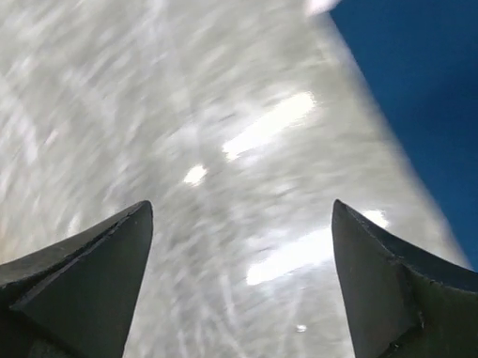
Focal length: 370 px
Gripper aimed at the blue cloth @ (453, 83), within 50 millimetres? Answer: No
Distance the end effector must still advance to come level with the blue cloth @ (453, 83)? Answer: The blue cloth @ (453, 83) lies ahead of the gripper tips, along the gripper axis, by 94 millimetres.
